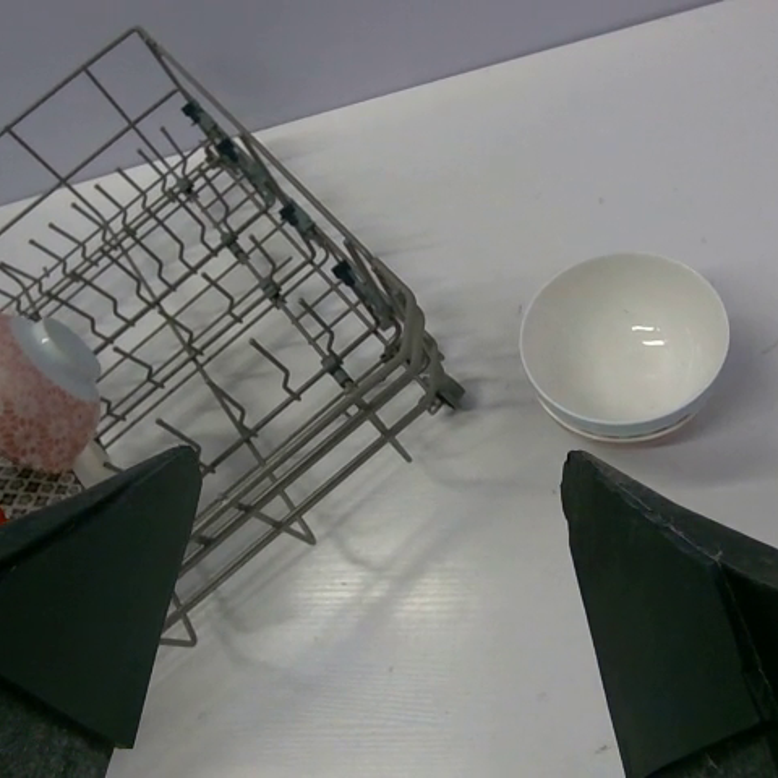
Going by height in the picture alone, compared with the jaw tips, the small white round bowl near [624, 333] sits higher.
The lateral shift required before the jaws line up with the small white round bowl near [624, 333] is 6.2 in right.
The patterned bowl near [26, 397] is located 11.6 in from the end effector's fingertips.
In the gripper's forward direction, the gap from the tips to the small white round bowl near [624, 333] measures 8.9 in.
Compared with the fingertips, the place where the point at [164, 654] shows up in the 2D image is lower.
